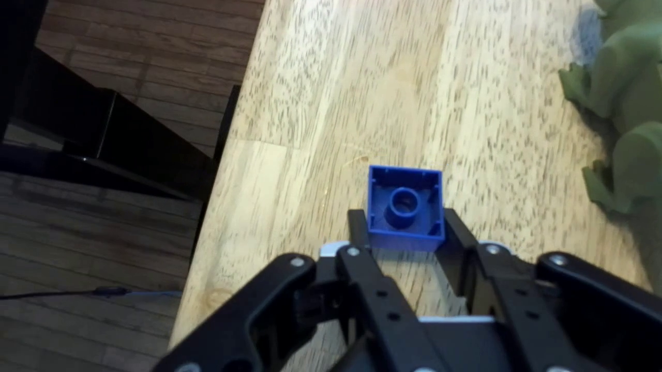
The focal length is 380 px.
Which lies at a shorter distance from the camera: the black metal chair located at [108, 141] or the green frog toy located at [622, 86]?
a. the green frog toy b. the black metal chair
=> a. the green frog toy
